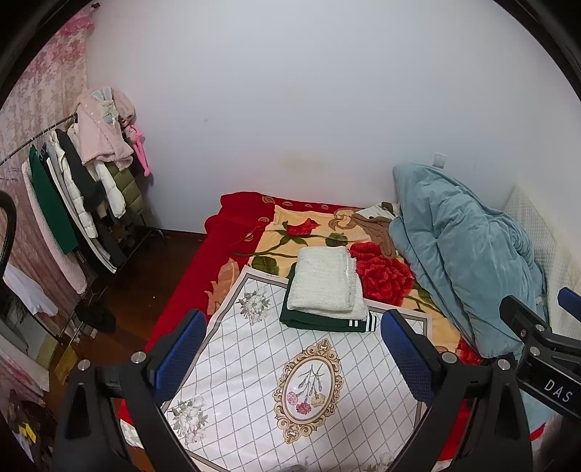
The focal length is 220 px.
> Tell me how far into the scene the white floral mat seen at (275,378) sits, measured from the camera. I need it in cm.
59.4cm
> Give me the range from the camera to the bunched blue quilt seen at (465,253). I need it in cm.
67.8cm
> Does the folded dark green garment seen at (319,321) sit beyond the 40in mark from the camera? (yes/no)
No
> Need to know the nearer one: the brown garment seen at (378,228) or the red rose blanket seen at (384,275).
The red rose blanket
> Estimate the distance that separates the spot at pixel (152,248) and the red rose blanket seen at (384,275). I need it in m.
1.741m
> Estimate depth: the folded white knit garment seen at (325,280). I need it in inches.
31.5in
